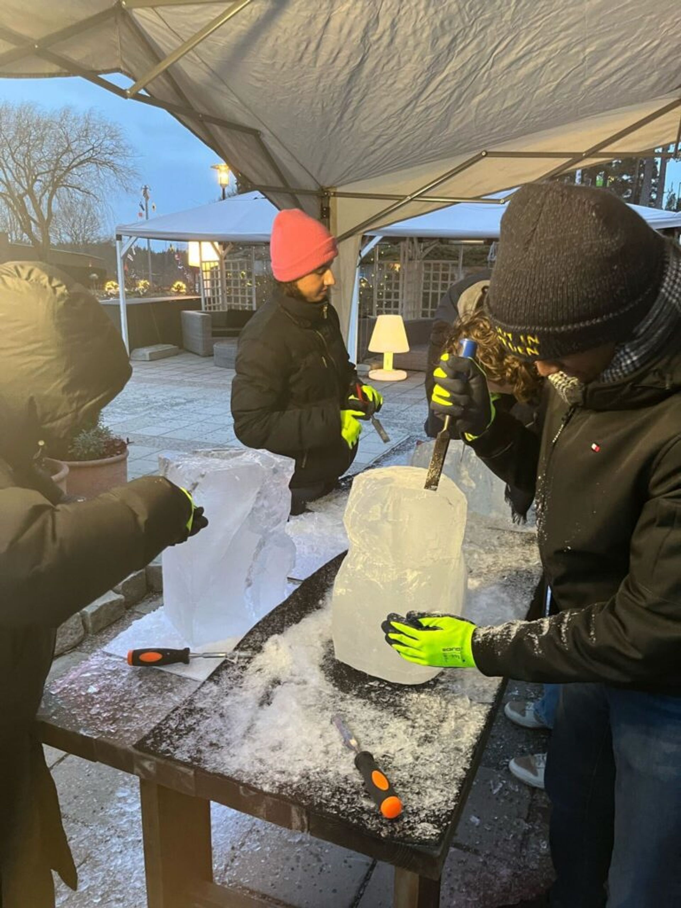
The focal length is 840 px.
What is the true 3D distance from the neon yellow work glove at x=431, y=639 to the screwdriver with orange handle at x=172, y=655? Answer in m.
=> Roughly 0.63 m in a straight line.
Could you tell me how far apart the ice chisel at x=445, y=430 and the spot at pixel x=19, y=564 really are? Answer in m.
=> 0.89 m or so.
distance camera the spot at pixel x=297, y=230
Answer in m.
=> The camera is 2.74 m from the spot at pixel x=297, y=230.
